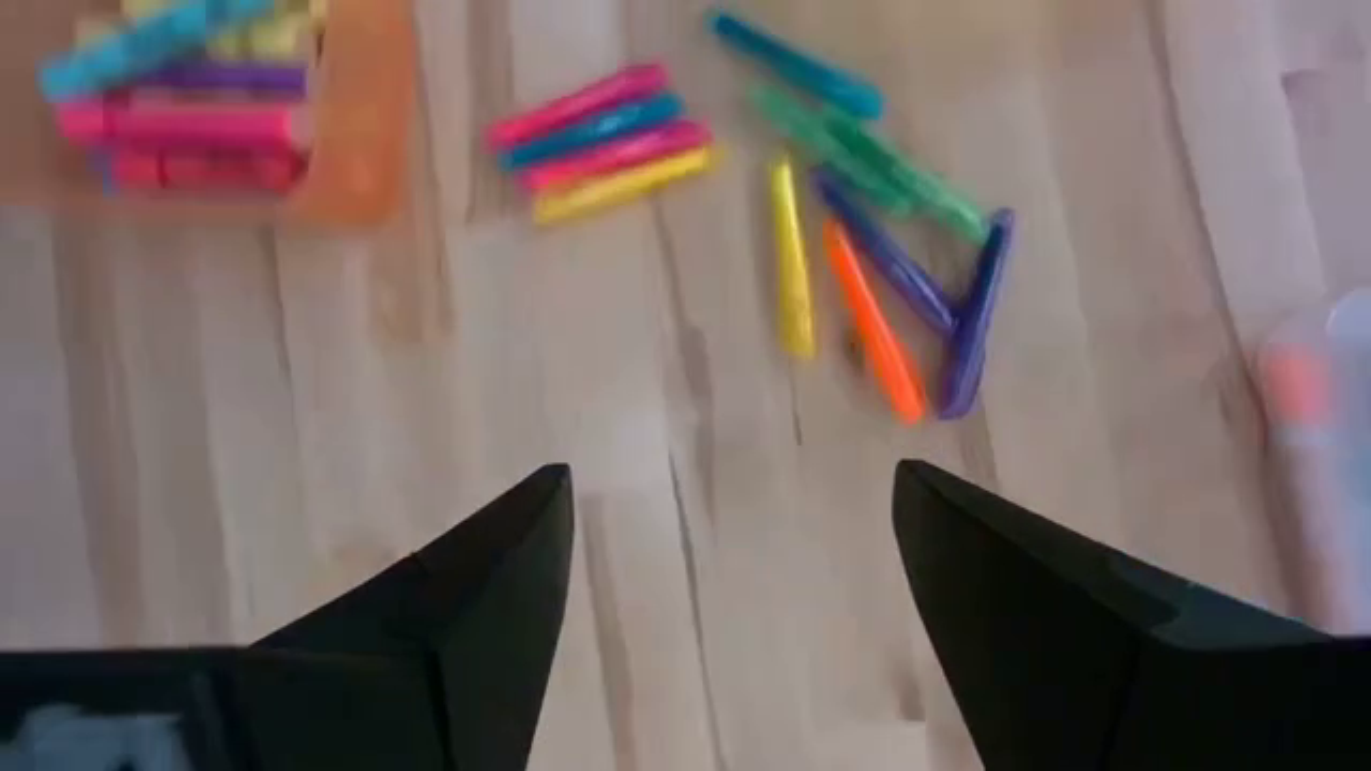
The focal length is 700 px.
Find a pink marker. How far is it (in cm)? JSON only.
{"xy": [639, 78], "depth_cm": 30.4}
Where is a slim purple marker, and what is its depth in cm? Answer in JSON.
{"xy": [973, 320], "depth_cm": 27.9}
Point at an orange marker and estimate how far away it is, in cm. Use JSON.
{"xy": [902, 382], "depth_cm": 28.0}
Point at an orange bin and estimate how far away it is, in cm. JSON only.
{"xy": [350, 191], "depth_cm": 29.1}
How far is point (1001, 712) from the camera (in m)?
0.080
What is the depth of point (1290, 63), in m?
0.270
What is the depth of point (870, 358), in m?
0.288
